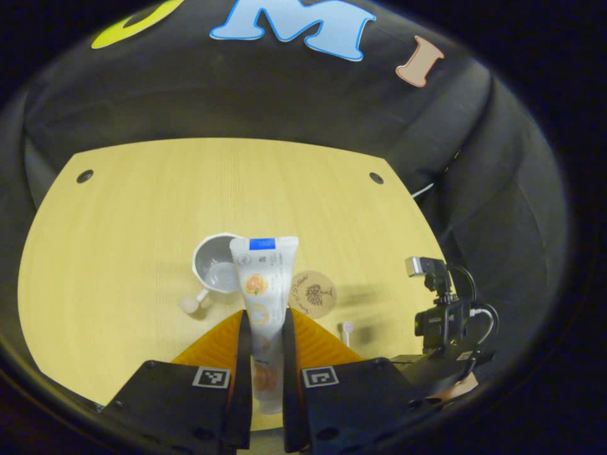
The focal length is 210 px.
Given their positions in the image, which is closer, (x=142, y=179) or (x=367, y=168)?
(x=142, y=179)

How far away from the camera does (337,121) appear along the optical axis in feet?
2.009

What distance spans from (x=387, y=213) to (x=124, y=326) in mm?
683

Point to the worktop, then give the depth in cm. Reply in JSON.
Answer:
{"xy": [128, 265], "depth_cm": 24.4}

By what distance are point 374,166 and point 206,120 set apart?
2.059 feet

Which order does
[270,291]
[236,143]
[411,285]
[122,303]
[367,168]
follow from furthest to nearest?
[367,168] > [236,143] > [411,285] > [122,303] > [270,291]

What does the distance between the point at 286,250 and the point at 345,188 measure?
48.1cm

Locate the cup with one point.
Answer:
(216, 270)

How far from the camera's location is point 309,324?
12.6 centimetres

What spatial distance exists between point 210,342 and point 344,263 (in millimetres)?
328

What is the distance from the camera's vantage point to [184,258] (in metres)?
0.297

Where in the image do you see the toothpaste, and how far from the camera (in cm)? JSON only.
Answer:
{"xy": [263, 284], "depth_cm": 12.3}

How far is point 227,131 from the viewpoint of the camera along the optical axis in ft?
1.788

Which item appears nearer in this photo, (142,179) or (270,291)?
(270,291)

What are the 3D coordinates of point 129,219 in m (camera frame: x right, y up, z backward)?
(-0.354, 0.021, -0.305)

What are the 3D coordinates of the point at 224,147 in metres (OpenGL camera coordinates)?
(-0.228, 0.277, -0.530)

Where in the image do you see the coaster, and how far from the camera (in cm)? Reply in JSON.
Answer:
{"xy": [312, 294], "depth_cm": 32.3}

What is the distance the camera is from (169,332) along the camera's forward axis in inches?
8.24

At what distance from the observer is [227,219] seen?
0.381 meters

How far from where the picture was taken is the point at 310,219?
1.433 ft

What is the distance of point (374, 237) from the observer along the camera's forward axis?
47.3 centimetres
